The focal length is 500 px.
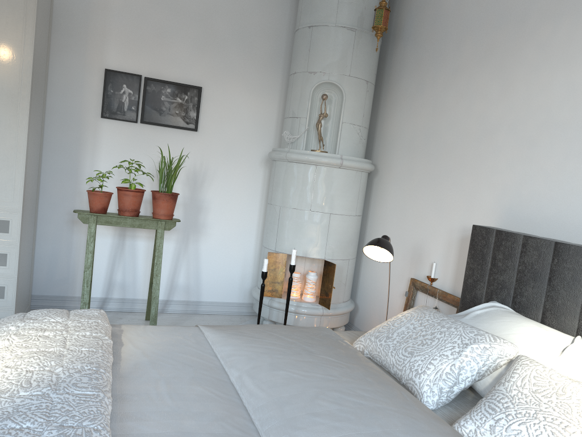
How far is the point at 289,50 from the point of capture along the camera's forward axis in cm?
396

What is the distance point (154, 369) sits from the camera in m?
1.49

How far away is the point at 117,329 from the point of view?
1835 millimetres

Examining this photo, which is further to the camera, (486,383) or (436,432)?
(486,383)

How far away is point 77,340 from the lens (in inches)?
59.7

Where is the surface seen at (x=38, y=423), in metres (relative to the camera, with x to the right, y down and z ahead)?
(-0.51, 0.40, 1.03)

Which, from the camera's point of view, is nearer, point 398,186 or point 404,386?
point 404,386

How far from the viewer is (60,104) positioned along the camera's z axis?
3500 mm

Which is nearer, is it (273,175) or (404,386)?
(404,386)

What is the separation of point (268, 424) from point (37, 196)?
110 inches

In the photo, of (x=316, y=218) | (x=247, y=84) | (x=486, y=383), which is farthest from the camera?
(x=247, y=84)

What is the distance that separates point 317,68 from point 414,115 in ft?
2.36

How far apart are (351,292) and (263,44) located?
2.04 meters

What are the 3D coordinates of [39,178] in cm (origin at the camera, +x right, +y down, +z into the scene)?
(-169, -33, 339)

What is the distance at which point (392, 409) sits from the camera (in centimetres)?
129

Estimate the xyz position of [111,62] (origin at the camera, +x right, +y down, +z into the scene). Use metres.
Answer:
(-1.27, -1.17, 3.57)

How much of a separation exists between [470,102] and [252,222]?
6.30ft

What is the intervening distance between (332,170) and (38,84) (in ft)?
6.22

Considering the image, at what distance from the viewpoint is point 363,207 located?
3924 millimetres

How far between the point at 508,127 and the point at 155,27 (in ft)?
8.27

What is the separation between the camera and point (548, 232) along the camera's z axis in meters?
2.24

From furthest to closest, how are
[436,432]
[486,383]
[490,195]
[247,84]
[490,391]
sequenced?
[247,84] → [490,195] → [486,383] → [490,391] → [436,432]

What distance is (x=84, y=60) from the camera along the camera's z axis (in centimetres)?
351
